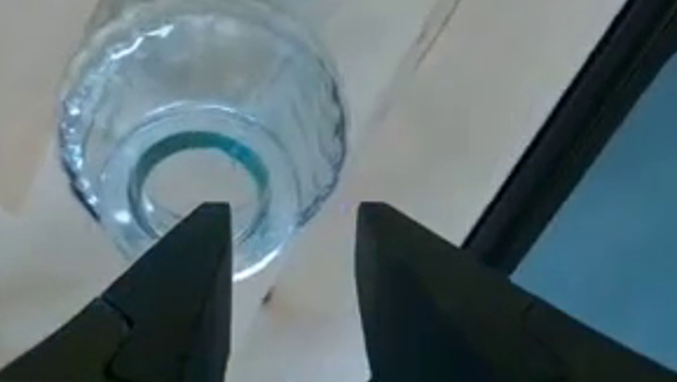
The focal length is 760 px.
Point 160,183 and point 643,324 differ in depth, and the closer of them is point 160,183.
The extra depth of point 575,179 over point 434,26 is 3.4 centimeters.
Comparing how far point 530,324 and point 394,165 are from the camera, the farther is point 394,165.
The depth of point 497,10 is 22.6 centimeters.
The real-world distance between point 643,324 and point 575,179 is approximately 127.0 centimeters.
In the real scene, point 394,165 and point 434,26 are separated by 4.7 centimeters, point to point.
